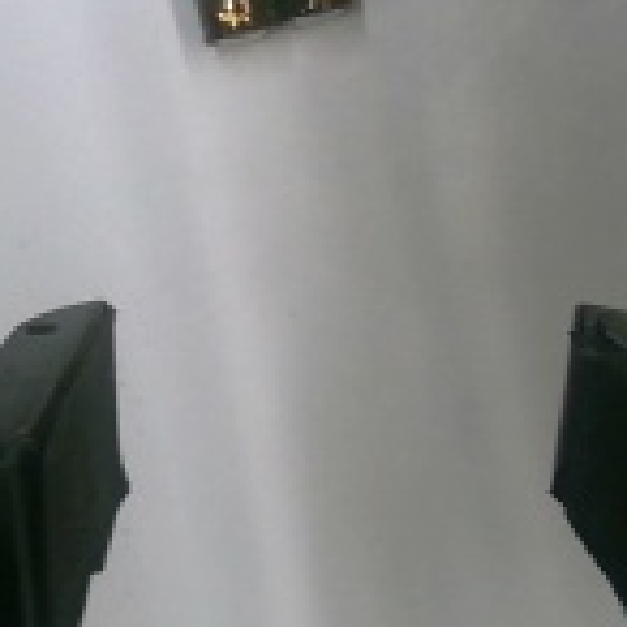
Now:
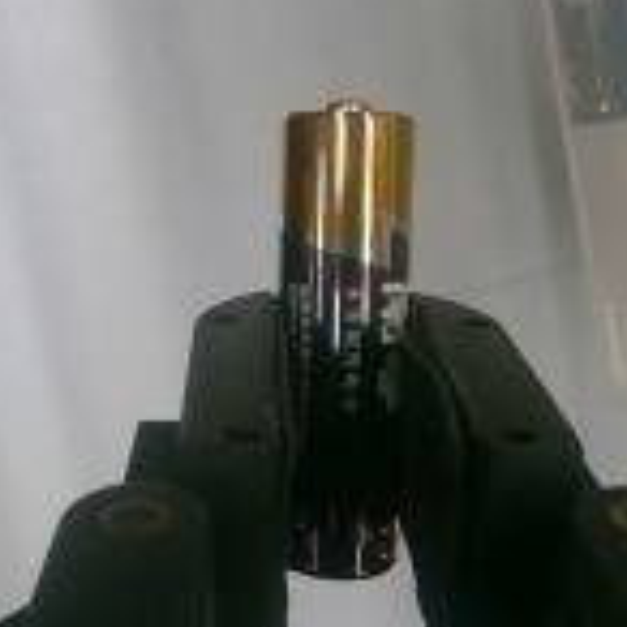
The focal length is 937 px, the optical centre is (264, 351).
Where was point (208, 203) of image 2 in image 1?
[450, 435]
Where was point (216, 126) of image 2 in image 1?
[468, 332]
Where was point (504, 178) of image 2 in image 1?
out of view
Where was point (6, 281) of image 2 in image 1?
[173, 534]
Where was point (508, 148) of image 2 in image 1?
out of view
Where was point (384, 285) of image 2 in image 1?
moved
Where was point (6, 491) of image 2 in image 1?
out of view
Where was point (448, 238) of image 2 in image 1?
out of view
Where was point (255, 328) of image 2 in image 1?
on the gripper
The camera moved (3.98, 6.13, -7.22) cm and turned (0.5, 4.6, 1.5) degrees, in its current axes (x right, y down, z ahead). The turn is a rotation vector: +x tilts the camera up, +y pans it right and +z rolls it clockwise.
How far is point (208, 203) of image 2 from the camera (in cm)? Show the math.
In image 1: (450, 435)
Lens distortion: small
Without the rotation = (450, 435) rotated by (-0.5, -4.6, -1.5) degrees = (375, 438)
Parallax in y = 438 − 203 = 235 px
Pixels from centre = 438 − 351 = 87 px
Depth = (focal length × move down − pixels from centre × move ahead) / parallax = (937 × 6.13 − 87 × (-7.22)) / 235 = (5743.81 − (-628.14)) / 235 = 6371.95 / 235 = 27.1 cm
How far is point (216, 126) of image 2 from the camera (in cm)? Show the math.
In image 1: (468, 332)
Lens distortion: small
Without the rotation = (468, 332) rotated by (-0.5, -4.6, -1.5) degrees = (390, 336)
Parallax in y = 336 − 126 = 210 px
Pixels from centre = 336 − 351 = -15 px
Depth = (focal length × move down − pixels from centre × move ahead) / parallax = (937 × 6.13 − (-15) × (-7.22)) / 210 = (5743.81 − 108.3) / 210 = 5635.51 / 210 = 26.8 cm
